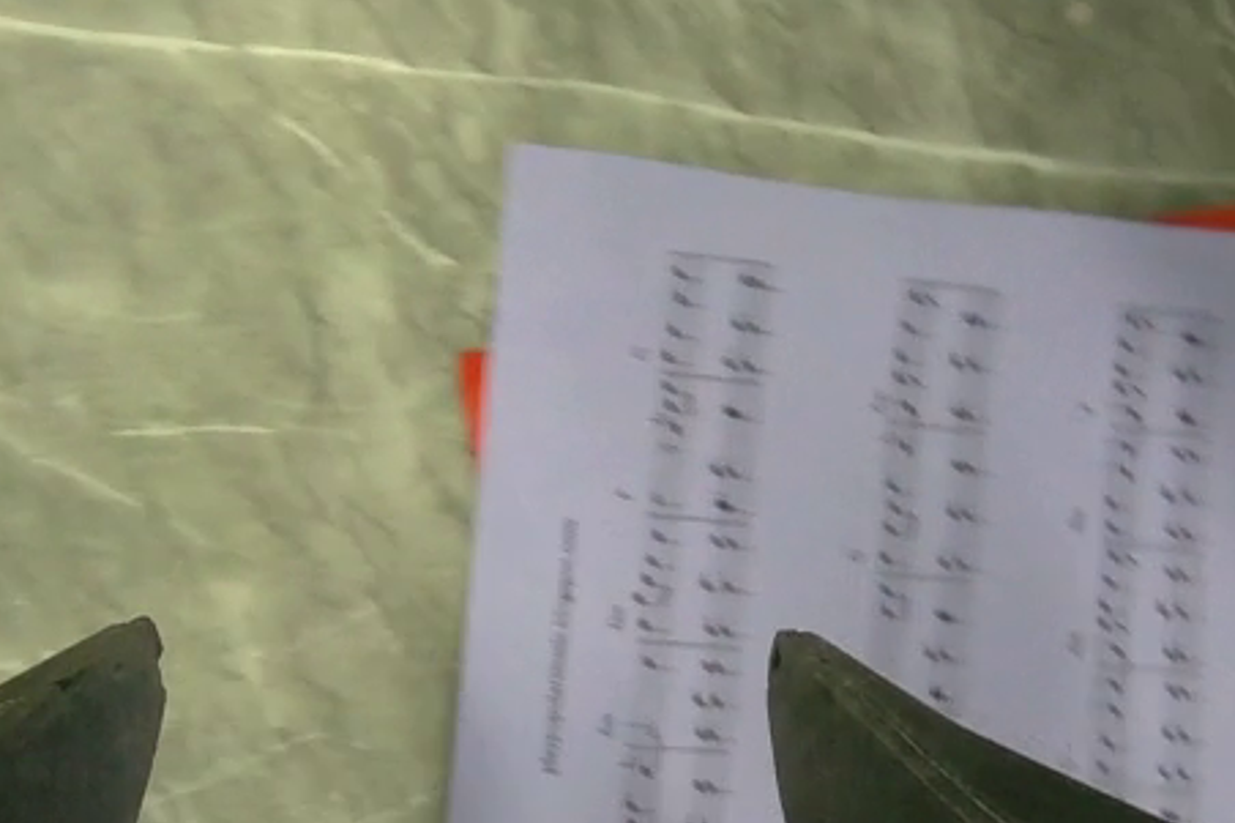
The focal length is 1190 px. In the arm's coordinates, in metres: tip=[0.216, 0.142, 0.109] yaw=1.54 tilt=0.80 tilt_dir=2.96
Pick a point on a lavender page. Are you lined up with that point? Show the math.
Lavender page: at (1072, 602)
Spot straight below the gripper: (402, 561)
Gap right in the image ≈ 0.147 m
Gap up in the image ≈ -0.009 m
Image right, in the arm's axes = (cos(yaw), sin(yaw)) = (cos(1.54), sin(1.54)) = (0.031, 1.000)
Image up, in the arm's axes = (-sin(yaw), cos(yaw)) = (-1.000, 0.031)
Move = gap right · image right + gap up · image up = 0.147 · (0.031, 1.000) + (-0.009) · (-1.000, 0.031) = (0.014, 0.147) m
Goal = tip + move = (0.216, 0.142) + (0.014, 0.147) = (0.230, 0.289) m
Distance to move = √(0.014² + 0.147²) = 0.148 m
Lined up (within 0.02 m)? 0.148 ≥ 0.02, so no
